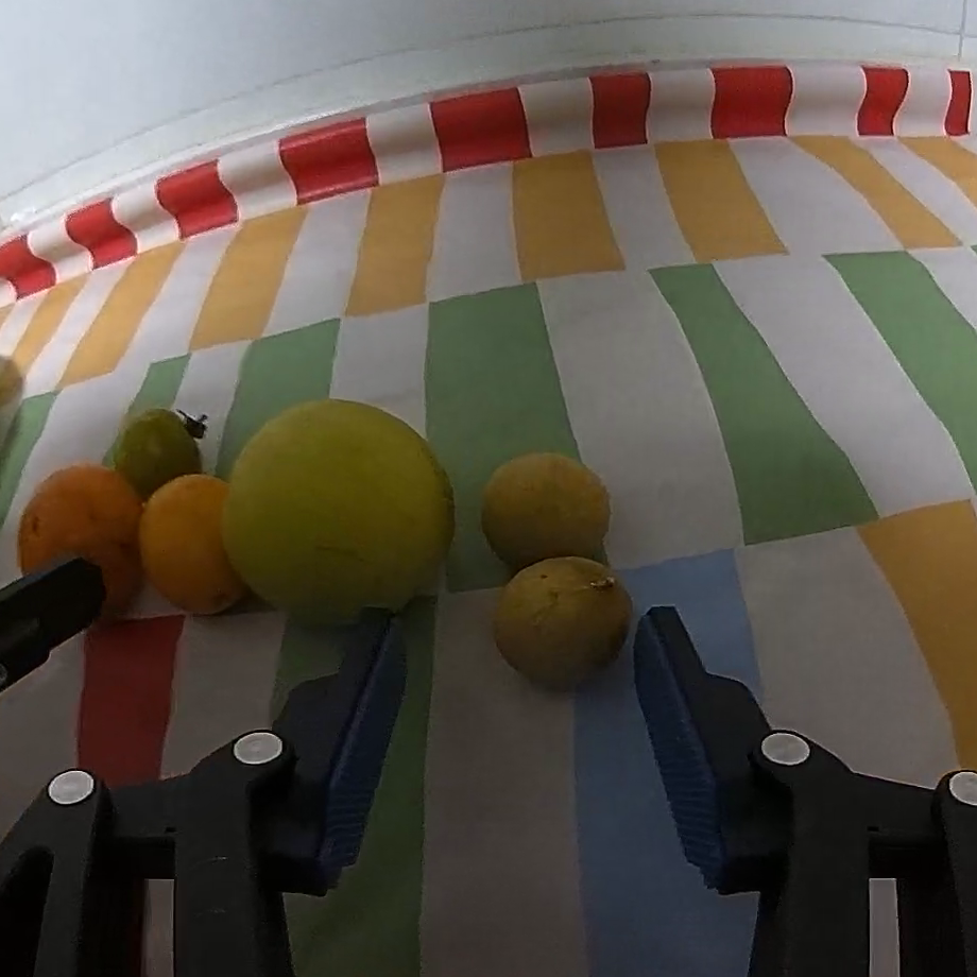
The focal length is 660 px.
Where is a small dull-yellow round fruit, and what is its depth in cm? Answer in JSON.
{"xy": [565, 611], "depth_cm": 12.1}
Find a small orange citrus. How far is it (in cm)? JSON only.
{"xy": [182, 549], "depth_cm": 13.8}
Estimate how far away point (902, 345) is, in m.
0.182
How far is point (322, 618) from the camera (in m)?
0.131
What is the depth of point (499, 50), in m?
0.273
